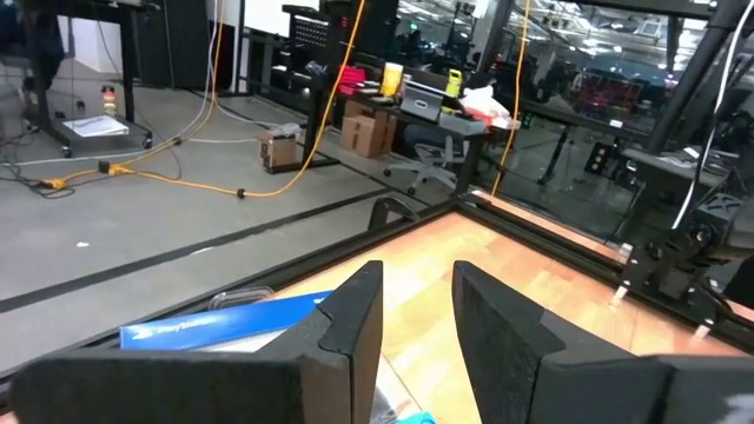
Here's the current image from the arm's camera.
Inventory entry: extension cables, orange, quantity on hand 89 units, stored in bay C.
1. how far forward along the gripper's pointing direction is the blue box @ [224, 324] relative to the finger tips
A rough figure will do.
14 cm
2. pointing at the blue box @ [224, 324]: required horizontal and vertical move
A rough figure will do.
13 cm left; 12 cm down
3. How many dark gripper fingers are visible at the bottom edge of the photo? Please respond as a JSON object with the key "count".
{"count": 2}
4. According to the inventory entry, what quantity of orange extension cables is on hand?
89 units
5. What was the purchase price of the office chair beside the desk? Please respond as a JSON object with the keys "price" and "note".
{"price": null, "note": "The purchase price cannot be determined from the photo."}
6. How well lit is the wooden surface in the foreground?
Brightly lit
